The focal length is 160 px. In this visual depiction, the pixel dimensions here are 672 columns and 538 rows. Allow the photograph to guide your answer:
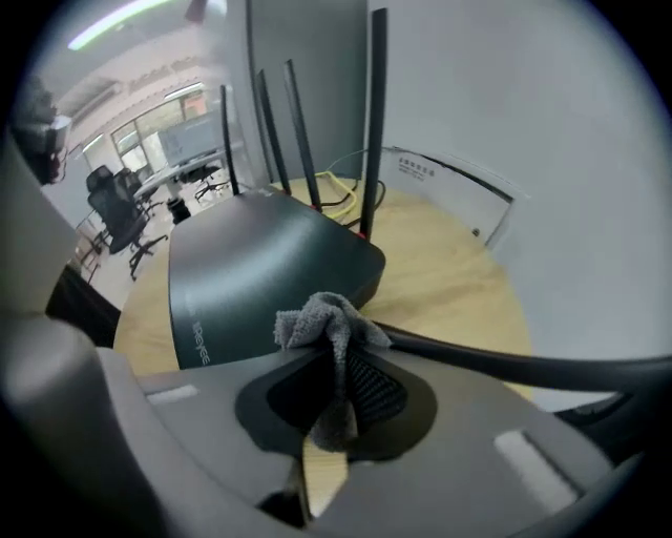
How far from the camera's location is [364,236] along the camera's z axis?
0.514 feet

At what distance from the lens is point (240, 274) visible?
4.46 inches

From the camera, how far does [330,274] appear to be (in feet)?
0.37

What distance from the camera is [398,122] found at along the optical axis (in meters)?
0.28

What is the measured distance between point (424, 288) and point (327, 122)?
56.9 centimetres

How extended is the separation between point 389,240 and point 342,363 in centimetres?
16.6

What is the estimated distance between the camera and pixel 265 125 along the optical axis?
30.2 centimetres

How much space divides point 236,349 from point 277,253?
0.256 feet

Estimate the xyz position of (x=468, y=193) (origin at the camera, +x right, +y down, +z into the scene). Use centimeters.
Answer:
(23.2, -12.8, 22.0)

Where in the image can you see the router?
[257,269]

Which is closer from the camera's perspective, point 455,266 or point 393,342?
point 393,342

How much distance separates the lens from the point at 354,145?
533 mm

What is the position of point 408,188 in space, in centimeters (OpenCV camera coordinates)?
(16.8, -18.2, 33.3)

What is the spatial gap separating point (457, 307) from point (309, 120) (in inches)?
22.71

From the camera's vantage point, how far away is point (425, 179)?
28.6cm

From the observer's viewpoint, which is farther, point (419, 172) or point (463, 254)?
point (419, 172)

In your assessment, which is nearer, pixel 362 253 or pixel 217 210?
pixel 362 253

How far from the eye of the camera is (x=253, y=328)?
0.09m
